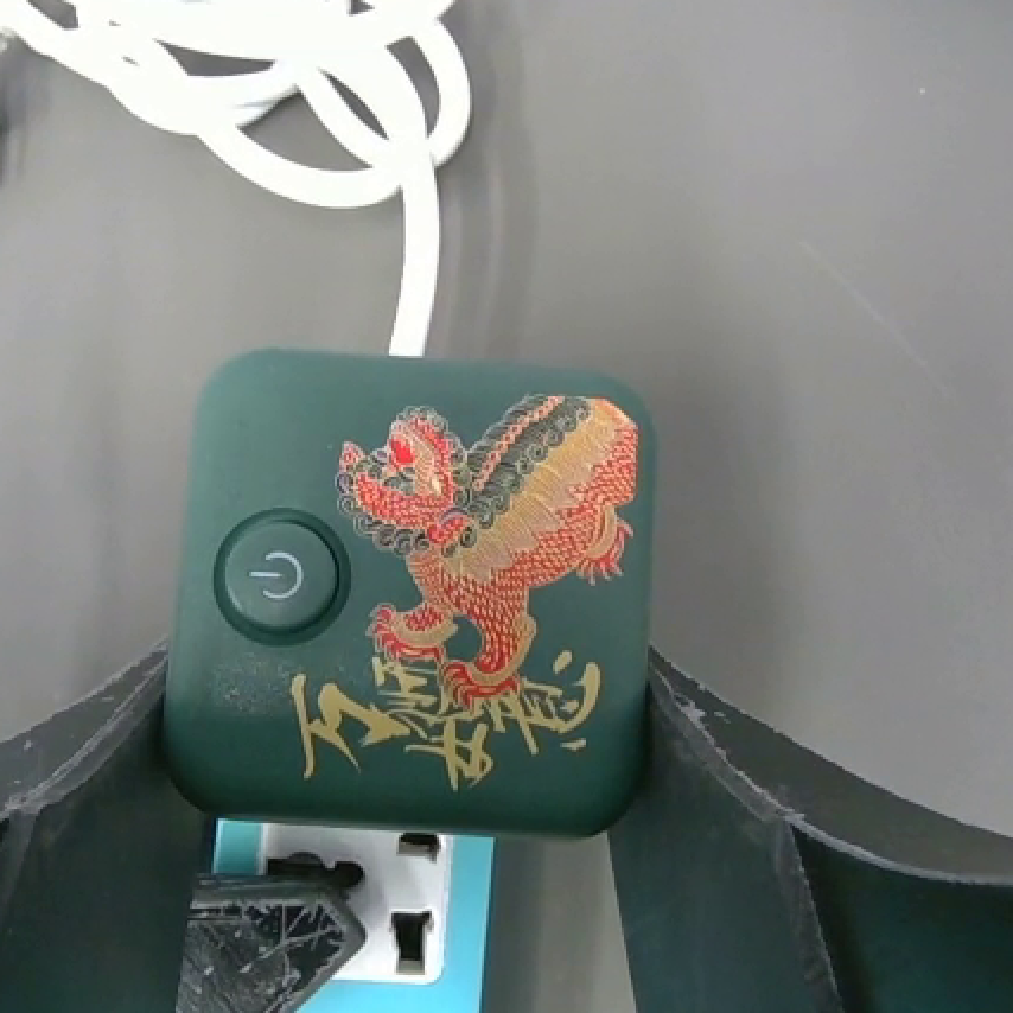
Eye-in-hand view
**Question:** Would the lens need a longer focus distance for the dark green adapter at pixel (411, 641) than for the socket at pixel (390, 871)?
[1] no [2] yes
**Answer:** [1]

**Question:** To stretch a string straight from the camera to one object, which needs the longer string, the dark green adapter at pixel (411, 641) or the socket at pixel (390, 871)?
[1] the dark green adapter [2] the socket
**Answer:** [2]

